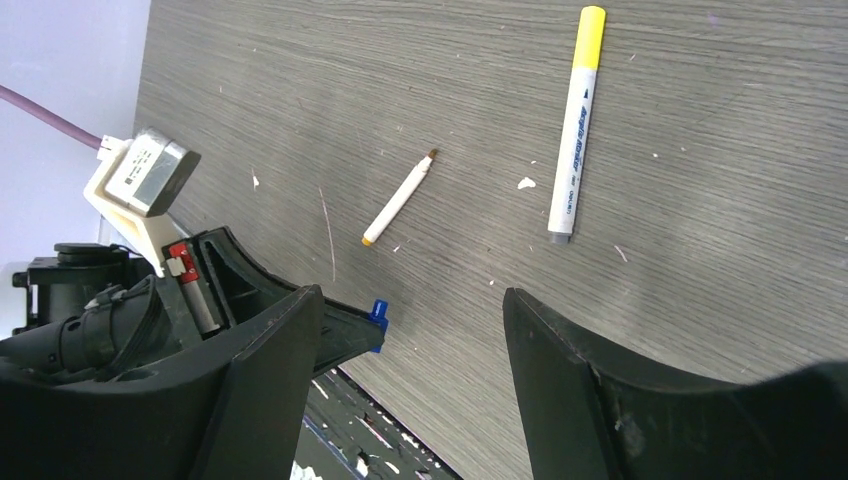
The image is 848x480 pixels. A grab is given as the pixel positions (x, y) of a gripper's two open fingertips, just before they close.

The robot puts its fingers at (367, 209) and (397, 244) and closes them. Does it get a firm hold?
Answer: Yes

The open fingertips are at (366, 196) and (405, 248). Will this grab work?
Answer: Yes

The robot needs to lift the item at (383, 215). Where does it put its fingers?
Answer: [[372, 202], [403, 236]]

